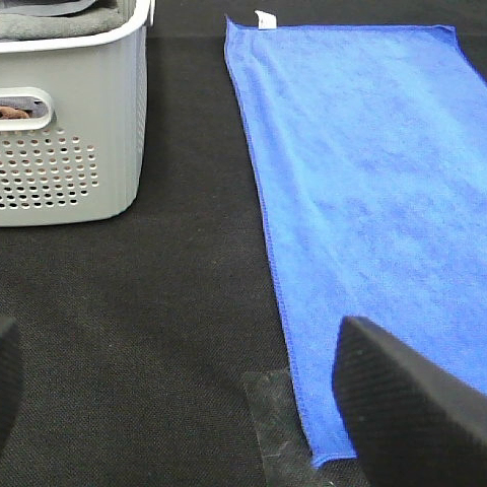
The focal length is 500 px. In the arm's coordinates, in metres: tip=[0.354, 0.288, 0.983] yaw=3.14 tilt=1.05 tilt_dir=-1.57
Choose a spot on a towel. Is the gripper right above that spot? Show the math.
Towel: pixel (372, 192)
Going straight down, the gripper lands: below the picture
Gap right in the picture ≈ 0.205 m
Gap up in the picture ≈ 0.295 m
Picture right, in the arm's axes = (cos(yaw), sin(yaw)) = (cos(3.14), sin(3.14)) = (-1.000, 0.002)
Picture up, in the arm's axes = (-sin(yaw), cos(yaw)) = (-0.002, -1.000)
Move = gap right × picture right + gap up × picture up = 0.205 × (-1.000, 0.002) + 0.295 × (-0.002, -1.000) = (-0.206, -0.295) m
Goal = tip + move = (0.354, 0.288) + (-0.206, -0.295) = (0.148, -0.007) m
Distance to move = √((-0.206)² + (-0.295)²) = 0.360 m
Lined up (within 0.02 m)? 0.360 ≥ 0.02, so no
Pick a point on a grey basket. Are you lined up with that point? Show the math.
Grey basket: pixel (8, 152)
Going straight down, the gripper lands: below the picture
Gap right in the picture ≈ -0.127 m
Gap up in the picture ≈ 0.239 m
Picture right, in the arm's axes = (cos(yaw), sin(yaw)) = (cos(3.14), sin(3.14)) = (-1.000, 0.002)
Picture up, in the arm's axes = (-sin(yaw), cos(yaw)) = (-0.002, -1.000)
Move = gap right × picture right + gap up × picture up = -0.127 × (-1.000, 0.002) + 0.239 × (-0.002, -1.000) = (0.127, -0.239) m
Goal = tip + move = (0.354, 0.288) + (0.127, -0.239) = (0.481, 0.049) m
Distance to move = √(0.127² + (-0.239)²) = 0.271 m
Lined up (within 0.02 m)? 0.271 ≥ 0.02, so no
